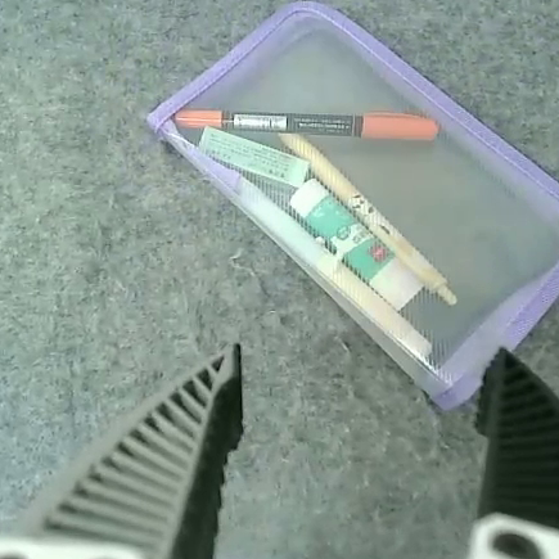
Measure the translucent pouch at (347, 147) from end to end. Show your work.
Actual span ≈ 22.7 cm
Opposite edges: (239, 43), (533, 326)
Apparent span = √((533 − 239)² + (326 − 43)²) = 408 px
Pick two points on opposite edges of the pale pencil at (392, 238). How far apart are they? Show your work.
Actual span ≈ 13.1 cm
Opposite edges: (287, 133), (455, 301)
Apparent span = √((455 − 287)² + (301 − 133)²) = 238 px
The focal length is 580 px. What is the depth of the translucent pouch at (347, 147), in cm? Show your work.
Distance = focal length × actual span / apparent span = 580 × 22.7 / 408 = 32.3 cm
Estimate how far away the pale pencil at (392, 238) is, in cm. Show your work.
Distance = focal length × actual span / apparent span = 580 × 13.1 / 238 = 31.9 cm
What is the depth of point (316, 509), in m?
0.287
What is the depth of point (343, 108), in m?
0.332
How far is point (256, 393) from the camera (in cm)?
29.8
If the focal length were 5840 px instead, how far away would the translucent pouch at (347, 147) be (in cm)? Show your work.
Distance = focal length × actual span / apparent span = 5840 × 22.7 / 408 = 324.9 cm
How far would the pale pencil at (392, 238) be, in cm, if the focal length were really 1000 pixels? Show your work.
Distance = focal length × actual span / apparent span = 1000 × 13.1 / 238 = 55.0 cm
